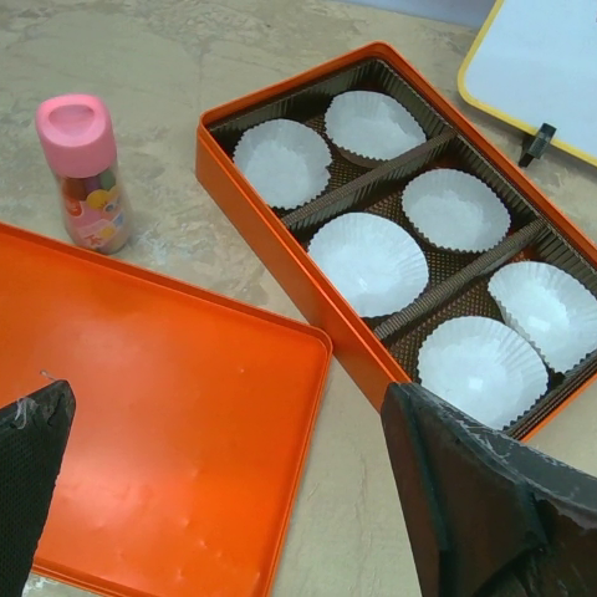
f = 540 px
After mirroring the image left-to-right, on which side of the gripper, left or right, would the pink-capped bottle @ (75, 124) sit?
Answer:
right
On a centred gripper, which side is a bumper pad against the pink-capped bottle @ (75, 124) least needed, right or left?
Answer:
right
